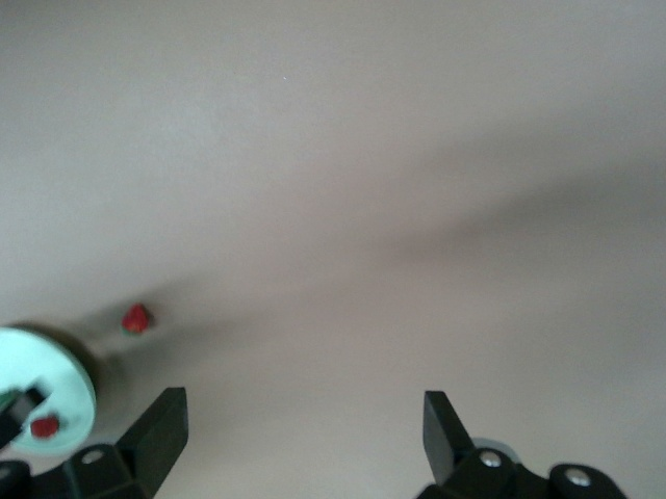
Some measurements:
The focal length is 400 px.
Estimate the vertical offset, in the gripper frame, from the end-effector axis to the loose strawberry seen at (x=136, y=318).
down by 63 millimetres

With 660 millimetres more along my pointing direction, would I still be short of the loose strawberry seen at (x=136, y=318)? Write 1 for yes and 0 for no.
0

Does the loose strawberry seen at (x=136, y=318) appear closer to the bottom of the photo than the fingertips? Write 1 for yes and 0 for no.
0

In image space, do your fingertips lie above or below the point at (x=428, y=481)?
above

